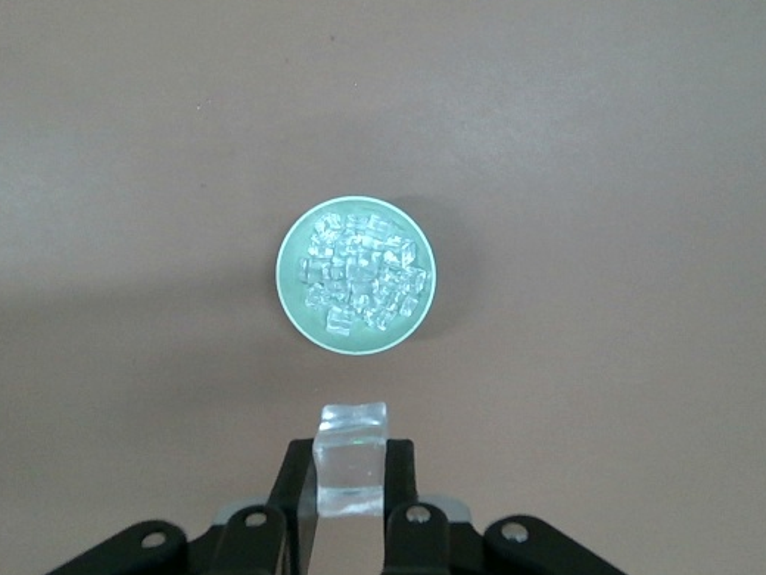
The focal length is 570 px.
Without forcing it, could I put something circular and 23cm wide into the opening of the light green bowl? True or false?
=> false
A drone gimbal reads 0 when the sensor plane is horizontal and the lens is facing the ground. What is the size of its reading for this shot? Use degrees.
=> 11°
